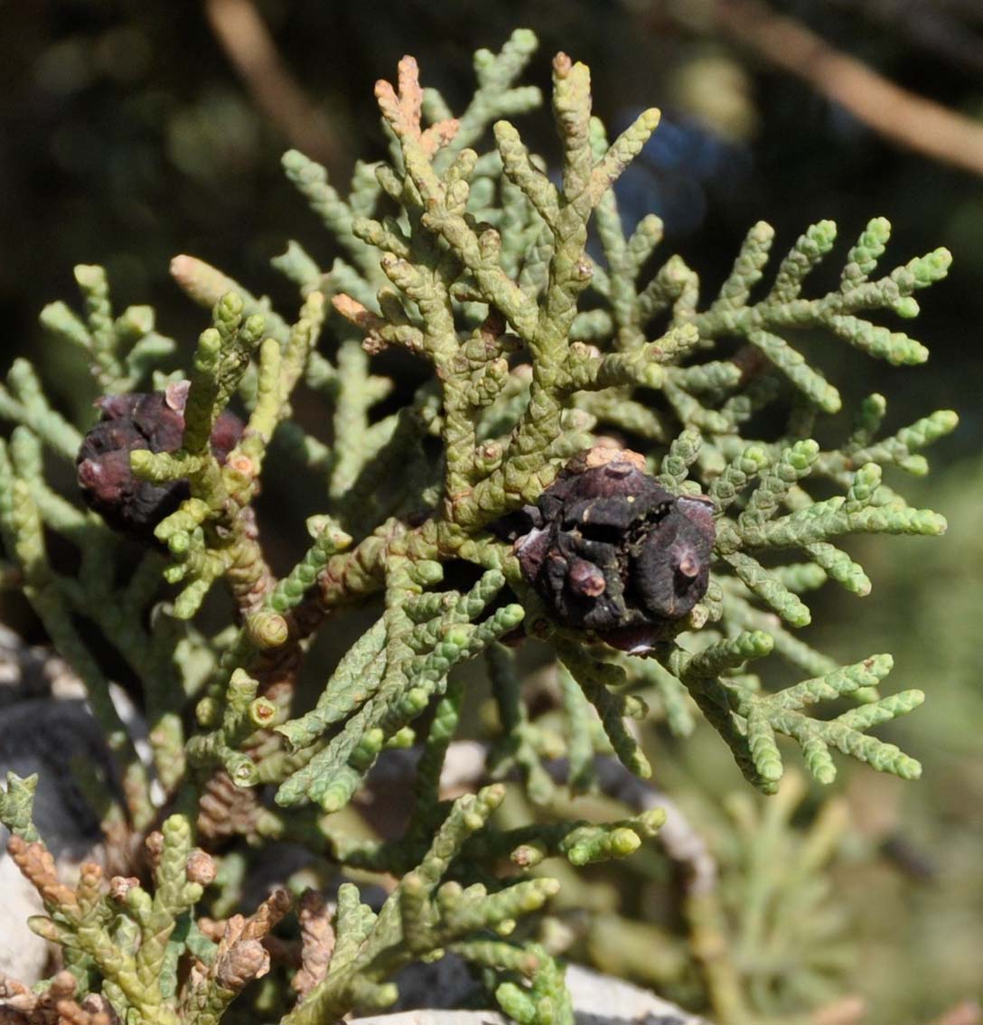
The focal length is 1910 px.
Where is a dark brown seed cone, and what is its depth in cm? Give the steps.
Location: (616, 550)
Endpoints: (544, 492), (690, 609)
Size in the image = √((690 - 544)² + (609 - 492)²) = 187 px
Physical size ≈ 1.1 cm
Distance = focal length × physical size / size in the image = 1910 × 1.1 / 187 = 11.2 cm
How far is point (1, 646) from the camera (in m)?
0.15
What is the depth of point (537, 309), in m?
0.12
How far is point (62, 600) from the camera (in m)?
0.14
